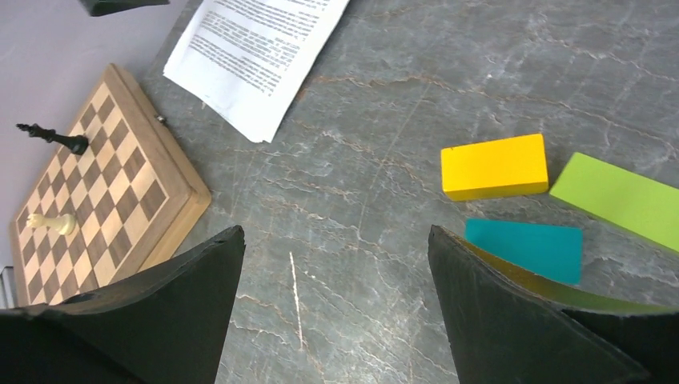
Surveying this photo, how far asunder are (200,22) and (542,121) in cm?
37.5

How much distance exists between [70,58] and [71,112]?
0.240 ft

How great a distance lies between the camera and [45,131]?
0.39 meters

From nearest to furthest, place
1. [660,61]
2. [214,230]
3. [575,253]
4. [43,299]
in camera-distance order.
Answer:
1. [575,253]
2. [660,61]
3. [214,230]
4. [43,299]

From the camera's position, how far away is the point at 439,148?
21.9 cm

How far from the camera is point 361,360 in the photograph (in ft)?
0.70

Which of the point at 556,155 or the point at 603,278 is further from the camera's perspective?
the point at 556,155

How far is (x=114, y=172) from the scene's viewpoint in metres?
0.37

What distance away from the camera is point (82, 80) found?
461 millimetres

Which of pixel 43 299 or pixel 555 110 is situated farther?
pixel 43 299

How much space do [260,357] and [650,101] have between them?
281 millimetres

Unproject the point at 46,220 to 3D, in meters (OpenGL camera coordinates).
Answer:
(-0.320, -0.030, -0.376)

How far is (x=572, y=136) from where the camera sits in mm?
183

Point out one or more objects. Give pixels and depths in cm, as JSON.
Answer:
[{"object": "green block", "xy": [620, 200], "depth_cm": 15.7}, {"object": "teal block", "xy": [525, 250], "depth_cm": 16.1}, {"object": "yellow block", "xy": [493, 166], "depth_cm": 17.6}, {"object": "wooden chessboard", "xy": [105, 176], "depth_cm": 38.1}]

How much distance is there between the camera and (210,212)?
1.035 feet

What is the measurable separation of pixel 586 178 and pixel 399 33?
0.530 feet

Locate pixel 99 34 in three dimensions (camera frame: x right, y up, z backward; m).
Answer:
(-0.311, 0.208, -0.446)

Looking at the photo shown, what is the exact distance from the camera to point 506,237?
0.17 metres
